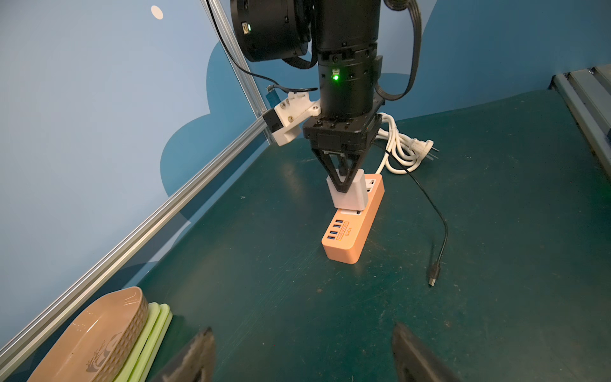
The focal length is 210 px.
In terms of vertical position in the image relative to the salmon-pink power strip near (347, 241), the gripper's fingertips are further down.
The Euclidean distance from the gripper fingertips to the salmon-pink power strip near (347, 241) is 19.9 cm.
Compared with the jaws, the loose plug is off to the right.
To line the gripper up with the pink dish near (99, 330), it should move 30.9 cm left and 21.6 cm down.
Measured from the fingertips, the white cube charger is 23.1 cm away.
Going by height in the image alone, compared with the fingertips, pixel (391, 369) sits lower.
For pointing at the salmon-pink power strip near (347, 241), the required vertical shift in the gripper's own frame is down.
